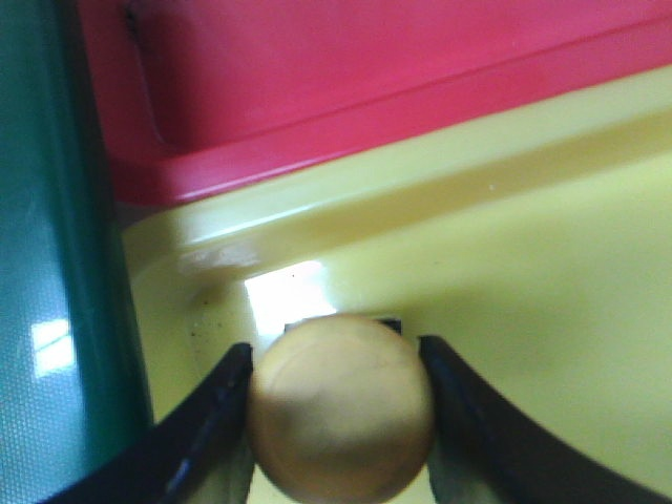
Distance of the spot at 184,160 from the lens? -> The depth is 0.16 m.
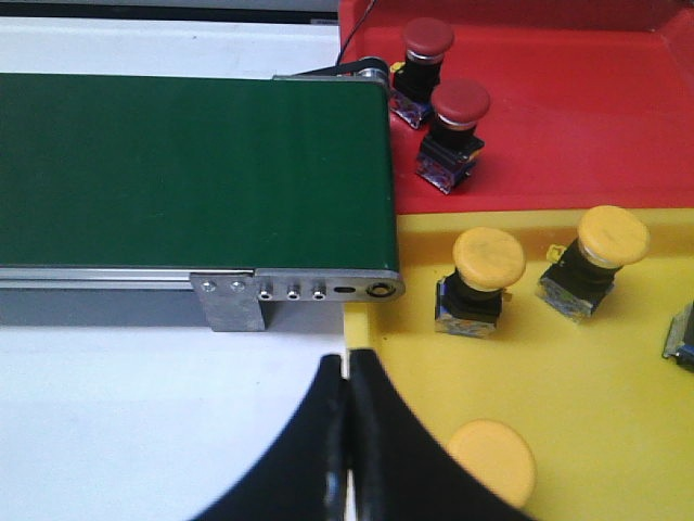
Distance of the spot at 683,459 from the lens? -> The depth is 0.30 m.
